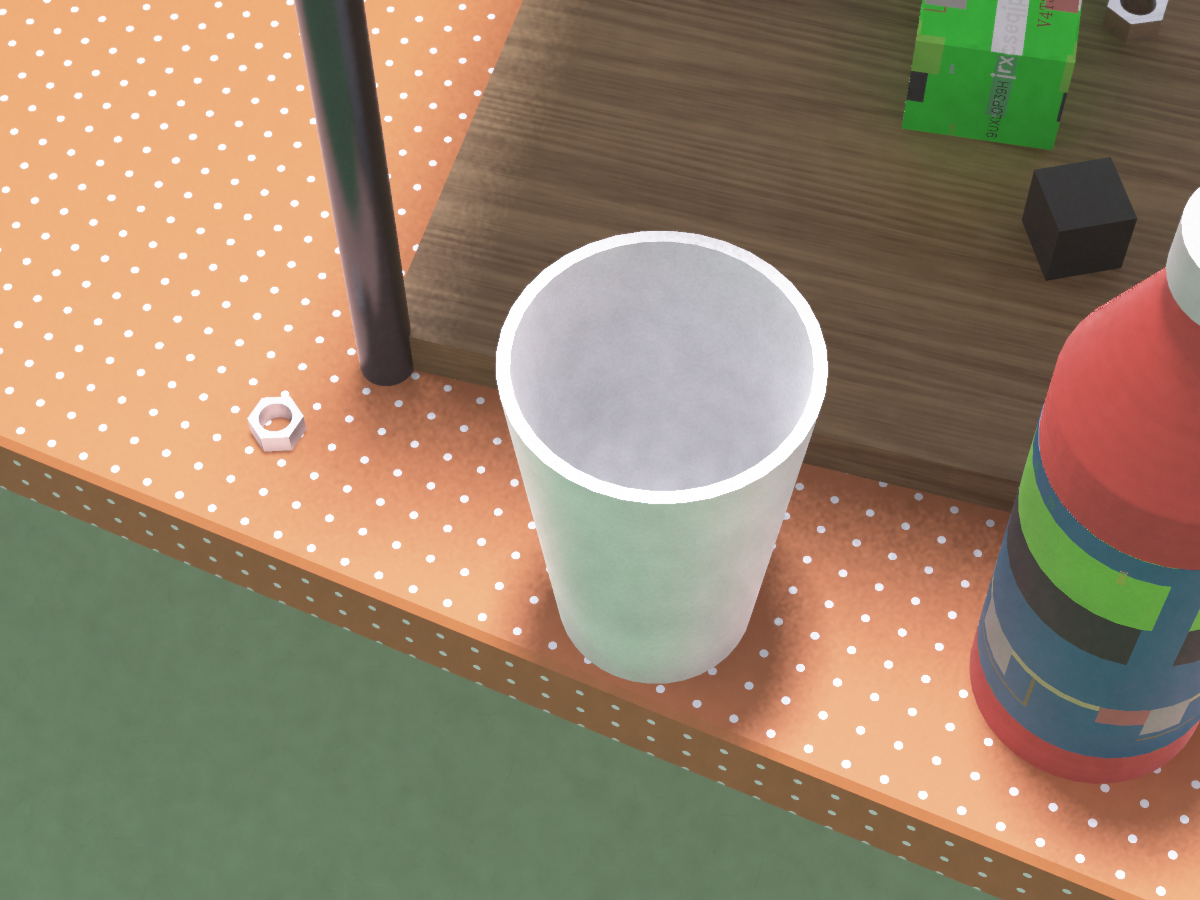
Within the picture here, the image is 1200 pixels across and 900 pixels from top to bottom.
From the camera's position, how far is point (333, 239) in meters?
0.607

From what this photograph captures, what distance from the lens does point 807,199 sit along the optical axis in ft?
1.949

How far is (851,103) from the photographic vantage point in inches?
24.12

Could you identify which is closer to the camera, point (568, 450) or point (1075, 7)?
point (568, 450)

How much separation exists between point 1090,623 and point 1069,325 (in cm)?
13.6

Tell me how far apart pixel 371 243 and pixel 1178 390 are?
0.212 meters

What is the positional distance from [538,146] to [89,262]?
0.428ft

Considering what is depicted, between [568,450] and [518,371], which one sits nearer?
[518,371]

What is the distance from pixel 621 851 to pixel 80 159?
0.920 m

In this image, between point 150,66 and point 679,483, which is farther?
point 150,66

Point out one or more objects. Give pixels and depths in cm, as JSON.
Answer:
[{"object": "cup", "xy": [659, 412], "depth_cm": 52.1}]

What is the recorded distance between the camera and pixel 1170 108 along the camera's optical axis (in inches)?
24.04

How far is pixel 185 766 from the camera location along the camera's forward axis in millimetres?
1491

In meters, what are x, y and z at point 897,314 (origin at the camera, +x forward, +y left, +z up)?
(0.573, -0.079, 0.036)

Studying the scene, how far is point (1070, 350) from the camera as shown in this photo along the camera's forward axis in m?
0.430

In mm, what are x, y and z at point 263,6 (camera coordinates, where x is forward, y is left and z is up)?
(656, 103, 136)

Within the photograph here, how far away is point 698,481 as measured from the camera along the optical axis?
538 millimetres

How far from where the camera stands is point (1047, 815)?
0.512 metres
